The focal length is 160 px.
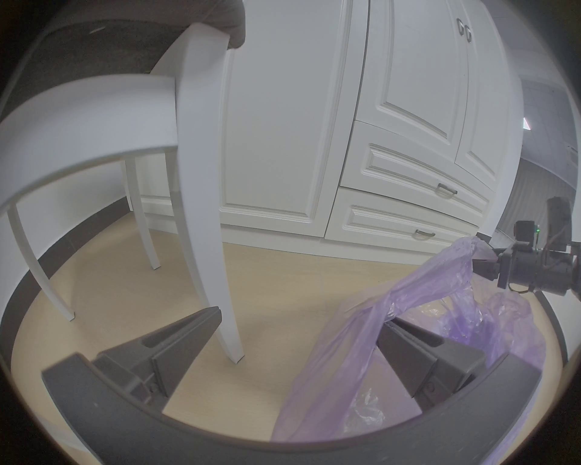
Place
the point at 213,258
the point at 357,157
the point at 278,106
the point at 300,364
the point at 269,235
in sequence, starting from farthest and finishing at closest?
the point at 269,235 → the point at 357,157 → the point at 278,106 → the point at 300,364 → the point at 213,258

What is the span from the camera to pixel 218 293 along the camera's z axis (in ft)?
0.438

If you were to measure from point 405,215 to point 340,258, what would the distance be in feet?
0.908

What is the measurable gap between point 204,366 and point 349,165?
0.569 meters

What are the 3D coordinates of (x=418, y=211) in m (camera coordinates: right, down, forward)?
(0.436, -0.073, 0.442)

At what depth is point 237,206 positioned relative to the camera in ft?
1.541

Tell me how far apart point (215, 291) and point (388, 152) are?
49.0 centimetres

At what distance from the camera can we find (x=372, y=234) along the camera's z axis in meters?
0.499

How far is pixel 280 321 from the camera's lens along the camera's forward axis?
334mm

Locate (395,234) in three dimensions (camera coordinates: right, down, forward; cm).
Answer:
(37.5, 0.6, 49.9)

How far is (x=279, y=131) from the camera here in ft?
1.165

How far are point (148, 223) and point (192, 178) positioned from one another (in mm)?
702

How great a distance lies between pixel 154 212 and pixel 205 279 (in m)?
0.592

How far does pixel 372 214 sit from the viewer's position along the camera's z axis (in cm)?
46.4

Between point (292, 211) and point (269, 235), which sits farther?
point (269, 235)

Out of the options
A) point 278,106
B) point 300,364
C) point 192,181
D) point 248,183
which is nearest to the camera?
point 192,181

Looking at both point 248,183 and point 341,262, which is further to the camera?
point 341,262

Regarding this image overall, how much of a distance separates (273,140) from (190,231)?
1.195 feet

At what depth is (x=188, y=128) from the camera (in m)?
0.063

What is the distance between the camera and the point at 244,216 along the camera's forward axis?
19.02 inches

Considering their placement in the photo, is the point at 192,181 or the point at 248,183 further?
the point at 248,183

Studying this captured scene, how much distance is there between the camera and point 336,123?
336 millimetres

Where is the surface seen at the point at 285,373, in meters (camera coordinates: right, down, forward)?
(-0.009, 0.267, 0.236)
